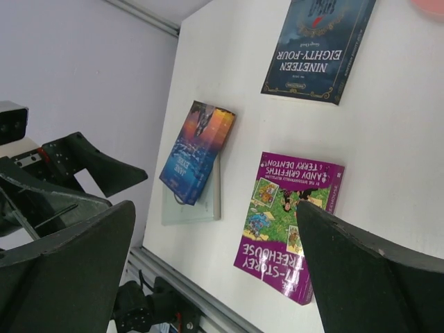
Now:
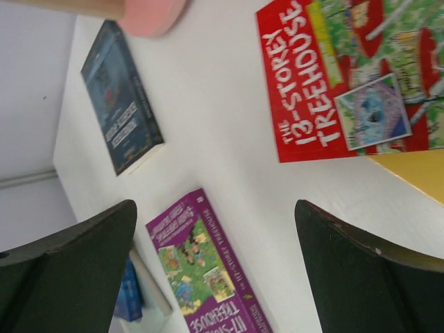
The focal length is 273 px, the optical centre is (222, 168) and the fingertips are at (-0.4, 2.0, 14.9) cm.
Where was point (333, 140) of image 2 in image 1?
out of view
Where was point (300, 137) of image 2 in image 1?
out of view
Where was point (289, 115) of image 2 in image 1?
out of view
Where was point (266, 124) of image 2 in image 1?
out of view
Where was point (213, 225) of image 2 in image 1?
[333, 200]
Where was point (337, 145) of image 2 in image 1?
out of view
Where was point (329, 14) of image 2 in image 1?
out of view
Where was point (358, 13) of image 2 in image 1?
out of view
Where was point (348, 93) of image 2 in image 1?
out of view
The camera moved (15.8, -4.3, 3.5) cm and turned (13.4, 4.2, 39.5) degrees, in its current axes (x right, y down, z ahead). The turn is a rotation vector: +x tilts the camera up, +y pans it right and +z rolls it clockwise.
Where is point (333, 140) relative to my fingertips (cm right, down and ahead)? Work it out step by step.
Match in image 1: out of view, so can't triangulate
Depth by eye ~ 19.5 cm
Right of the camera = (x - centre x) * depth / focal length = (333 - 222) * 19.5 / 273 = 7.9 cm
Down from the camera = (y - centre y) * depth / focal length = (140 - 168) * 19.5 / 273 = -2.0 cm
From the fingertips = (right, down, depth) - fingertips = (7.9, -2.0, 19.5) - (-0.4, 2.0, 14.9) = (8.3, -4.0, 4.6) cm
Between the fingers? no
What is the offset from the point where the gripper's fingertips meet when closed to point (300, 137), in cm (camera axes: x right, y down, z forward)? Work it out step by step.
Match in image 1: out of view, so can't triangulate
Depth by eye ~ 21.7 cm
Right of the camera = (x - centre x) * depth / focal length = (300 - 222) * 21.7 / 273 = 6.2 cm
Down from the camera = (y - centre y) * depth / focal length = (137 - 168) * 21.7 / 273 = -2.5 cm
From the fingertips = (right, down, depth) - fingertips = (6.2, -2.5, 21.7) - (-0.4, 2.0, 14.9) = (6.6, -4.5, 6.8) cm
Between the fingers? no
